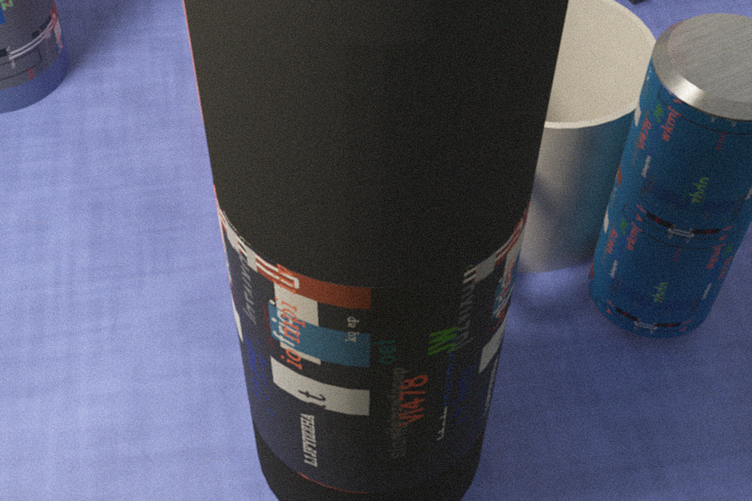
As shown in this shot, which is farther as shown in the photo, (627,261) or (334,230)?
(627,261)

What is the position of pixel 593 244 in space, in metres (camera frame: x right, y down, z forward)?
(0.096, -0.003, 0.454)

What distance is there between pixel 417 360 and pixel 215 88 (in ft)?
0.324

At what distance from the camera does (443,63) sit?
201 millimetres

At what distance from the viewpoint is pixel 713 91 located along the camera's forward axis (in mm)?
333

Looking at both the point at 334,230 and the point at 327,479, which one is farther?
the point at 327,479

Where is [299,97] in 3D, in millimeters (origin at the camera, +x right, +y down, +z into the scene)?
(-16, -31, 210)

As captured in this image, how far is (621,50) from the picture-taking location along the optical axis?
0.440m

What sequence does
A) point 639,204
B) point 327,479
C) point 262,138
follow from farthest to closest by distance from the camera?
point 639,204 > point 327,479 > point 262,138

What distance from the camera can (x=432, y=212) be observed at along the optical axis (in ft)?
0.775

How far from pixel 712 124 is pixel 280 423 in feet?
0.558

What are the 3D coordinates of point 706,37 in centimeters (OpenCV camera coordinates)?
(11.2, -7.2, 34.9)

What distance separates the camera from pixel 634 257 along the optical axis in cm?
39.8

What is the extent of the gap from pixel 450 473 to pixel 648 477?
87 mm

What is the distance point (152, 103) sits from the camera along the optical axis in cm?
51.9

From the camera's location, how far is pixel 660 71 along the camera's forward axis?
1.125 feet

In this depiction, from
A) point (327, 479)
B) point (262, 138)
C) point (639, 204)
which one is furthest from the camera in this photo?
point (639, 204)

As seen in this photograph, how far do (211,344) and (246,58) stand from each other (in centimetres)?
23.7

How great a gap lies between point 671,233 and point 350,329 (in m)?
0.160

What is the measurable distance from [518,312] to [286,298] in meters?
0.192

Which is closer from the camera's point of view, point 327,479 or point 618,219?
point 327,479

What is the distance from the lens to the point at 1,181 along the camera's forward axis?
485mm

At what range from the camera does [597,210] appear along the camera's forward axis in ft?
1.421
